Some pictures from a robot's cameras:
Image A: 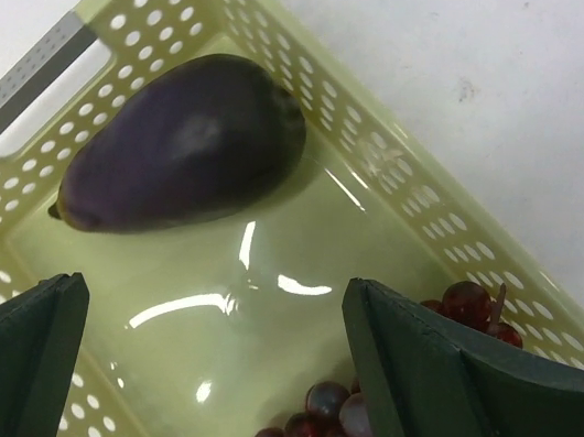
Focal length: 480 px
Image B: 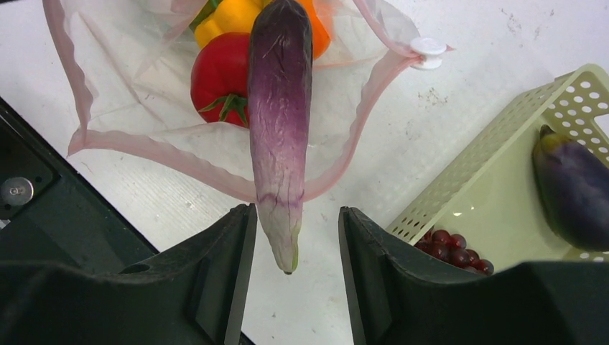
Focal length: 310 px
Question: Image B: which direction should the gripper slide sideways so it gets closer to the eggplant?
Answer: Right.

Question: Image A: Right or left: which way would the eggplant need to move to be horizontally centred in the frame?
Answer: Right.

